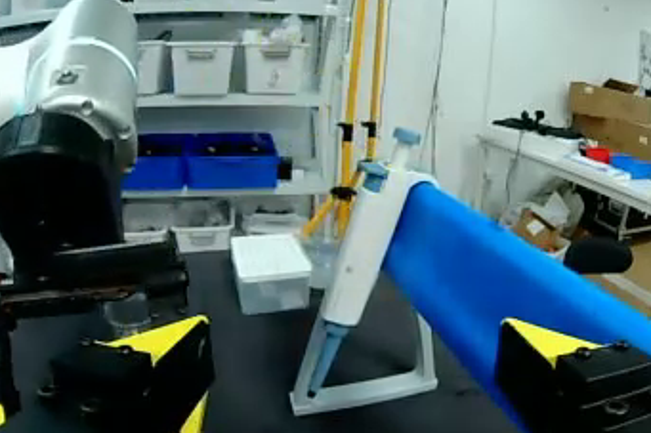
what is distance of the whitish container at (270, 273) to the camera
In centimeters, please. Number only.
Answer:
53.2
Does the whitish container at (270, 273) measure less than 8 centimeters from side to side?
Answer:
no
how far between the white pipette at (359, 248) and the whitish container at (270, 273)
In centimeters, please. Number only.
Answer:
30.4
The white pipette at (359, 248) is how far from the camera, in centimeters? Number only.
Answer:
26.5
